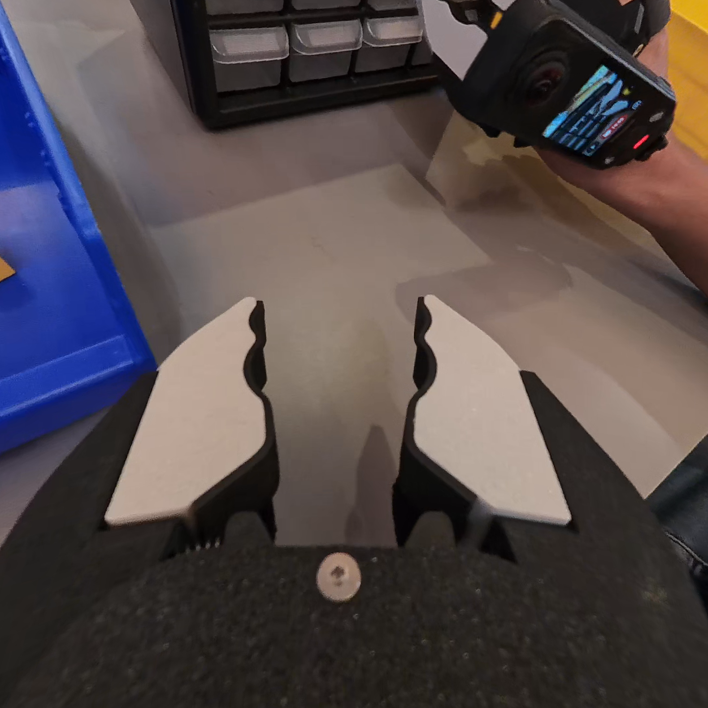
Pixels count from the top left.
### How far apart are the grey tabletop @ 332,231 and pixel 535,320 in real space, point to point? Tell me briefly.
My estimate is 14.8 centimetres.

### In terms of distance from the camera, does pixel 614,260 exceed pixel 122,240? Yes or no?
Yes.

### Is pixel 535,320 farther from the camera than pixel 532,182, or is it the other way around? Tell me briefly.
It would be pixel 532,182.

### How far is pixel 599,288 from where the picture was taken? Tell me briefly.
Looks like 26.5 centimetres.

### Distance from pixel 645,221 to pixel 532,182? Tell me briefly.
Around 9.4 centimetres, point to point.

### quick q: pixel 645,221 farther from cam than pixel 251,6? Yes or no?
Yes.

